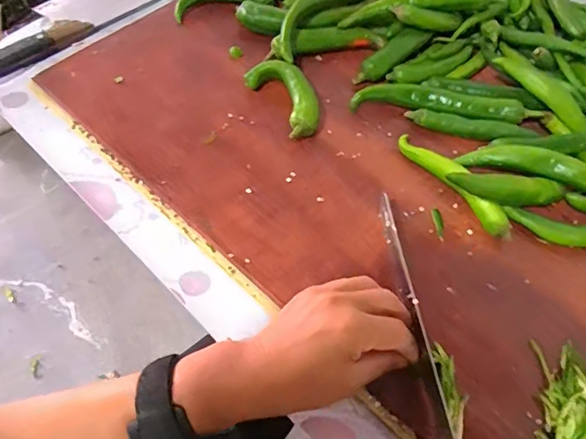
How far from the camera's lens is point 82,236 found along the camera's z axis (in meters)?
1.197

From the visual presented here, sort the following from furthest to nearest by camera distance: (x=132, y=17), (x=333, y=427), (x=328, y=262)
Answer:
(x=132, y=17), (x=328, y=262), (x=333, y=427)

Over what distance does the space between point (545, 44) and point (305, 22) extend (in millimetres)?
268

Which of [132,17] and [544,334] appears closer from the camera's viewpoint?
[544,334]

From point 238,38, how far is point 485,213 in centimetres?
34.1

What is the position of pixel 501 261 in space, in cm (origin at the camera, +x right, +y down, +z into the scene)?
(17.8, 3.6, 40.9)

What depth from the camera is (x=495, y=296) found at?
1.299ft

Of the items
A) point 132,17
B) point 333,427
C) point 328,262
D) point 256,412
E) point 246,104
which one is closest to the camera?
point 256,412

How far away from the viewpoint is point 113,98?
48.4 centimetres

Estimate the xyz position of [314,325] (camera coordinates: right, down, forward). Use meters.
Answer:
(0.014, 0.067, 0.313)

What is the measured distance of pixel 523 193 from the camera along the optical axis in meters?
0.410

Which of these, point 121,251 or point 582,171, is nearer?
point 582,171

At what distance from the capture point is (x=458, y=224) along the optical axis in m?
0.427

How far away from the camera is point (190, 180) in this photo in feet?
1.453

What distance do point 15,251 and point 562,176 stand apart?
1.188 meters

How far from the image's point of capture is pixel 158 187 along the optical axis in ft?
1.446

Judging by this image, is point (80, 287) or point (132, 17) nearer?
point (132, 17)

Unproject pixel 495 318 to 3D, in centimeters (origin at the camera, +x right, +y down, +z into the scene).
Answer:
(16.4, 7.9, 38.8)

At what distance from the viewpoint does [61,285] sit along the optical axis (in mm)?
1142

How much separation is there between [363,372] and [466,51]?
1.217 feet

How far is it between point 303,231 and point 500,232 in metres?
0.170

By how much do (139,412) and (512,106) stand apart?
41.6cm

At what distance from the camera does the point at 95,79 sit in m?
0.499
